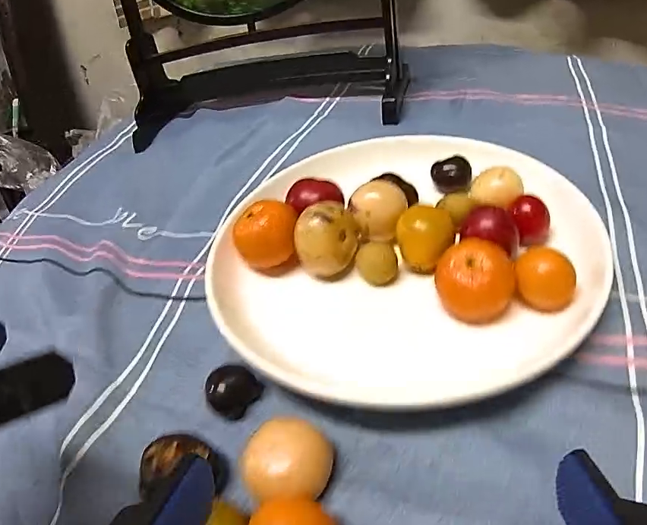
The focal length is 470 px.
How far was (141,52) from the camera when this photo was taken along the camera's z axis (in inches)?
22.65

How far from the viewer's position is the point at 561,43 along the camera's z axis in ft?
3.107

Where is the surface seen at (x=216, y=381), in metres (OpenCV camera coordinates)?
(-0.060, 0.063, 0.247)

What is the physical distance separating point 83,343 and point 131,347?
38mm

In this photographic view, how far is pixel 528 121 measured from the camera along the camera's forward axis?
0.427 metres

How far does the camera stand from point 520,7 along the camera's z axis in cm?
93.6

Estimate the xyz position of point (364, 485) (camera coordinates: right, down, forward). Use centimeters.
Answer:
(1.8, 10.4, 20.1)

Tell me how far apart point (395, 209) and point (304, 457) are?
17.3cm

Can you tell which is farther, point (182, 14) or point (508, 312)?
point (182, 14)

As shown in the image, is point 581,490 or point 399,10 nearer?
point 581,490

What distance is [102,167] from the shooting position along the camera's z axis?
1.870ft

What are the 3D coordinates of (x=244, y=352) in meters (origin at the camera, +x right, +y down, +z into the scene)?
(-0.041, 0.045, 0.235)

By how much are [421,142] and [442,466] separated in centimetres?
26.8

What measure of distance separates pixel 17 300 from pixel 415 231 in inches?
14.77

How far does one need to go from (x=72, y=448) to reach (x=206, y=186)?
276 mm

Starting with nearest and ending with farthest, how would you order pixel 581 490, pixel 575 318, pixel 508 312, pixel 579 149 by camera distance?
pixel 581 490, pixel 575 318, pixel 508 312, pixel 579 149

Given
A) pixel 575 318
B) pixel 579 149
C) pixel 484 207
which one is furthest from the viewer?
pixel 579 149

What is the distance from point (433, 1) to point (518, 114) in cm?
75.3

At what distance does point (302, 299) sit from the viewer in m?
0.301

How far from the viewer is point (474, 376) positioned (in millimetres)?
227

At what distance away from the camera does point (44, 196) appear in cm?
53.8

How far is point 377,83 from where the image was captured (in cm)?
59.6

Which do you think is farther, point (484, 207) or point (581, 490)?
point (484, 207)
